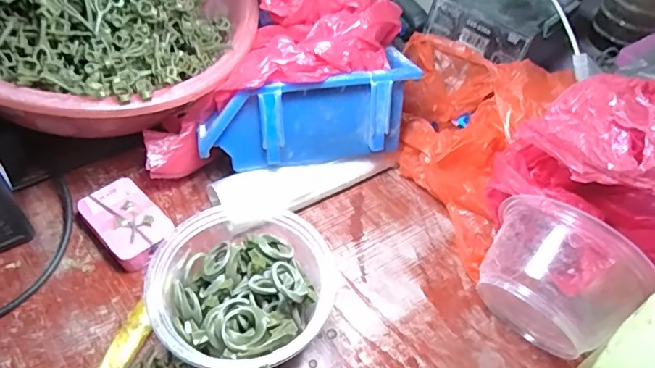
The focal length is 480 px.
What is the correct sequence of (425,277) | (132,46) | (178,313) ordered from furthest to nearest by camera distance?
(425,277)
(132,46)
(178,313)

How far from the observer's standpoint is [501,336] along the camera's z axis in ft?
1.155

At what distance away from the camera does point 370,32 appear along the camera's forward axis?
0.371 m

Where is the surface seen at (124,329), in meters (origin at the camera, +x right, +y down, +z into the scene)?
(-0.137, 0.098, 0.323)

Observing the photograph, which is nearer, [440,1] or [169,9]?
[169,9]

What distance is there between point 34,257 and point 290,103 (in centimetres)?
22.4

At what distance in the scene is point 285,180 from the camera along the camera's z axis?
40.0 centimetres

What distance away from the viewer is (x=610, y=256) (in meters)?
0.290

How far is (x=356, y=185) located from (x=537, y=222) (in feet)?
0.534

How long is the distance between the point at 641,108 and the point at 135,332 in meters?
0.331

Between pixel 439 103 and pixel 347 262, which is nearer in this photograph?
pixel 347 262

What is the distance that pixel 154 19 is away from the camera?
35.2cm

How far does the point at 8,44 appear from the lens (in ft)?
1.028

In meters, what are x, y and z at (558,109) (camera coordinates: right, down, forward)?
(0.139, -0.045, 0.289)

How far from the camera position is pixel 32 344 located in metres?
0.319

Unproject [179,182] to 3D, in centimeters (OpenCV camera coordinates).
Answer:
(-12.9, -0.2, 41.7)

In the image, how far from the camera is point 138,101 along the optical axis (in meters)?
0.317

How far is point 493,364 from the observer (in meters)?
0.338

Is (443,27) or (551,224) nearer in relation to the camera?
(551,224)

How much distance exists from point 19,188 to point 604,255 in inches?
16.99

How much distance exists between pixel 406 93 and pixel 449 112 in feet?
0.163

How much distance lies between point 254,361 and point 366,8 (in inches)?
10.90

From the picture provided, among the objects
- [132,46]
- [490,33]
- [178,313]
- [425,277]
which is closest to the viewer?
[178,313]
